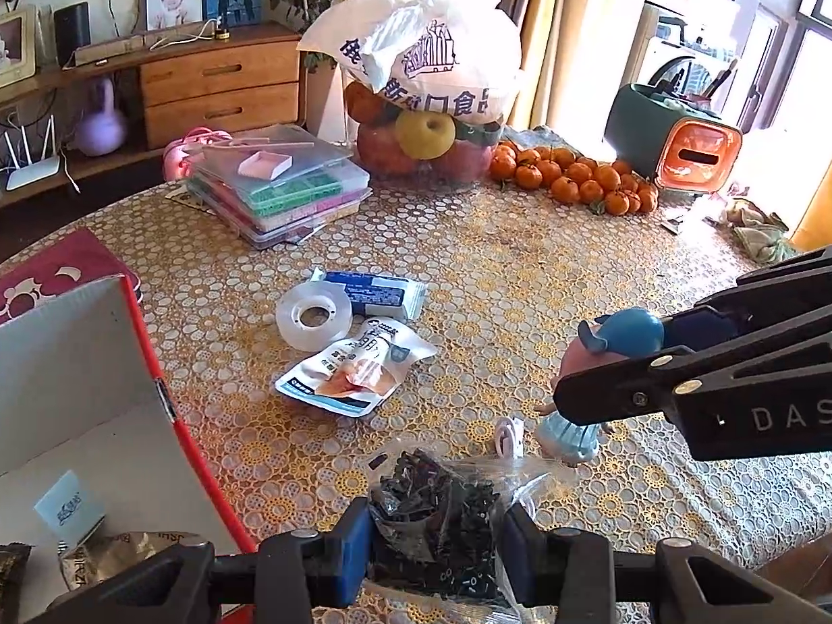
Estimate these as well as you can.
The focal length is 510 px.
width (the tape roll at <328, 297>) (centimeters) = 5.9
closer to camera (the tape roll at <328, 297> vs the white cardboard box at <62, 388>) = white cardboard box
